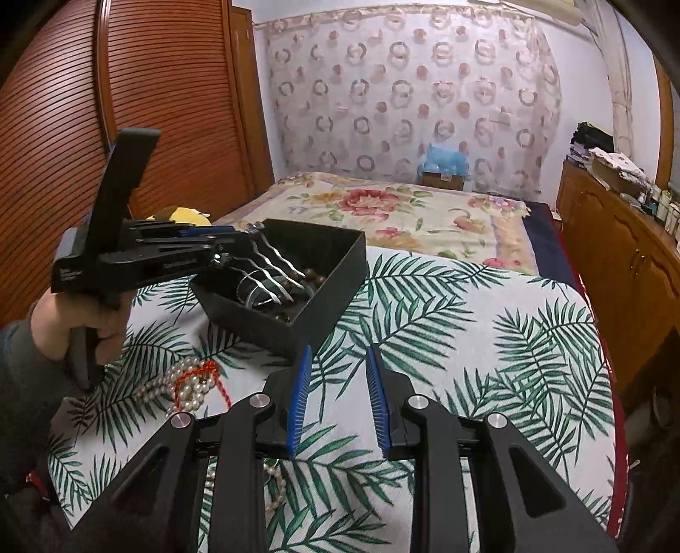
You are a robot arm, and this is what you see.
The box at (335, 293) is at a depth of 21.9 centimetres.
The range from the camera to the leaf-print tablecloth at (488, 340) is 20.3 centimetres.
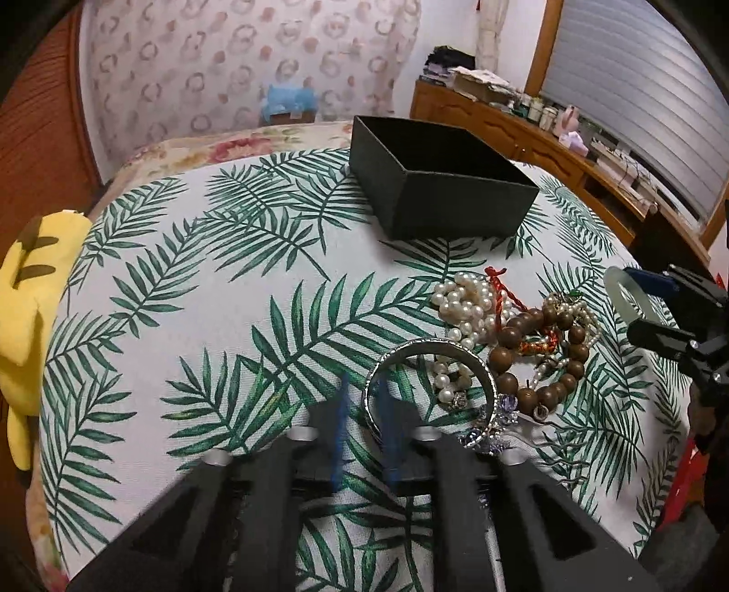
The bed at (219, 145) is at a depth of 91.2 centimetres.
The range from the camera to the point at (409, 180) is 15.4 centimetres.
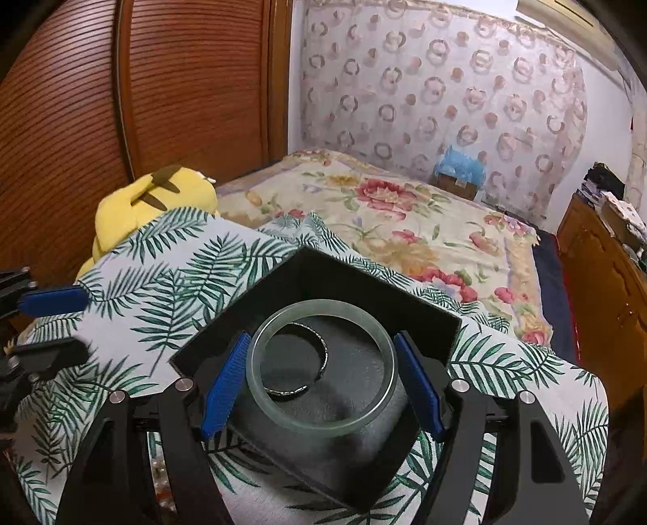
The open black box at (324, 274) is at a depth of 18.5 centimetres.
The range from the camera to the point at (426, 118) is 146.6 centimetres.
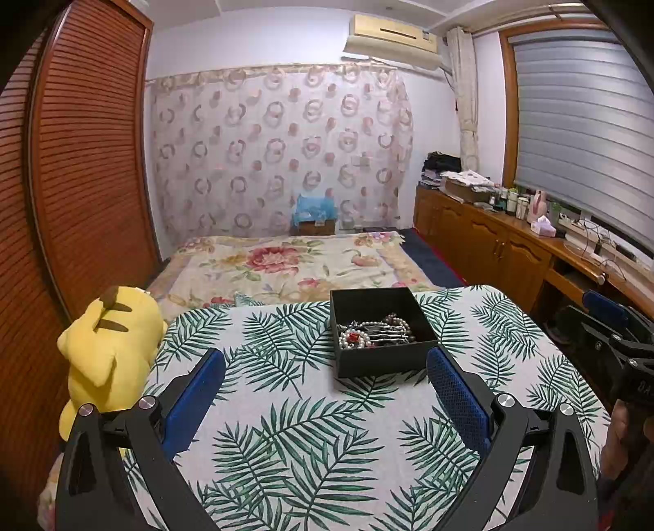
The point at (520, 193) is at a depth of 144.6 centimetres.
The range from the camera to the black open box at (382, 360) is 29.3 centimetres.
